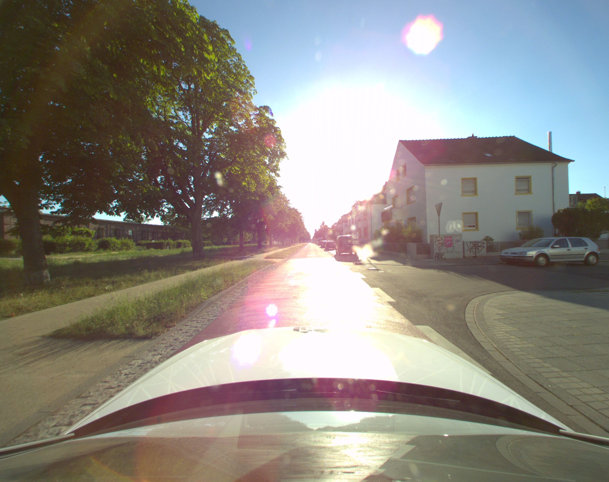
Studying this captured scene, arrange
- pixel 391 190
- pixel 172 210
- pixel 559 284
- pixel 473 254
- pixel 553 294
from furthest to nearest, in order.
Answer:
pixel 391 190, pixel 172 210, pixel 473 254, pixel 559 284, pixel 553 294

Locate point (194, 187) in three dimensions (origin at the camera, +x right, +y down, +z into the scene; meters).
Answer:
(-7.53, -3.36, 15.01)

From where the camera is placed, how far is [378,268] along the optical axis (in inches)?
454

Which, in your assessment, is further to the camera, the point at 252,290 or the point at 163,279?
the point at 163,279

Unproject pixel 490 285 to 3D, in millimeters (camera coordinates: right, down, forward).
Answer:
(5995, 1484, 7519)

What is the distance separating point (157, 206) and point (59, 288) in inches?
318

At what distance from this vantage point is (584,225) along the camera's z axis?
632 inches

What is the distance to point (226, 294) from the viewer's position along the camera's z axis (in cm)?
658

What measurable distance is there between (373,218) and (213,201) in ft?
85.9

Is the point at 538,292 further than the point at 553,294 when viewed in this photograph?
Yes

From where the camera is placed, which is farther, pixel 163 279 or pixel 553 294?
pixel 163 279

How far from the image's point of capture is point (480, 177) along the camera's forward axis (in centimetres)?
1919

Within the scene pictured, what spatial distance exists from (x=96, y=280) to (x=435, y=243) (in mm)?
17634

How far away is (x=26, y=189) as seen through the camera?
22.5ft

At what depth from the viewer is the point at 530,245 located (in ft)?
39.1

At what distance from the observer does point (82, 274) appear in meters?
9.89

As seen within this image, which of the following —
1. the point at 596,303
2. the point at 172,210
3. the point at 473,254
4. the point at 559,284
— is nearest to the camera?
the point at 596,303

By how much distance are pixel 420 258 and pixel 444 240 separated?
6.24 feet

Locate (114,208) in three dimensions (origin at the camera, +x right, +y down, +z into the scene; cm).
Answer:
(-943, -150, 1107)

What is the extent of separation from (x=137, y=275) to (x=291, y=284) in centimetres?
667

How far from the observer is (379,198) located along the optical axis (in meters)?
38.6

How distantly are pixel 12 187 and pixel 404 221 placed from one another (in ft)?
84.2

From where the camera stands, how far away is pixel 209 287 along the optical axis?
22.8ft
